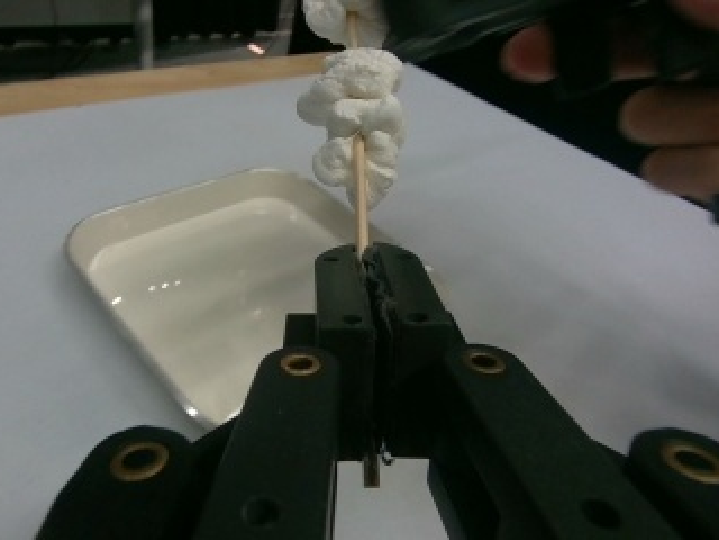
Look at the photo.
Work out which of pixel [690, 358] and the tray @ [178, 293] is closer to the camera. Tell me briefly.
The tray @ [178, 293] is the nearer one.
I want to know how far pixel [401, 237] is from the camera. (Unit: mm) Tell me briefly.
It's 320mm away.
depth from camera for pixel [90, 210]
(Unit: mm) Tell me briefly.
Somewhere near 264mm.
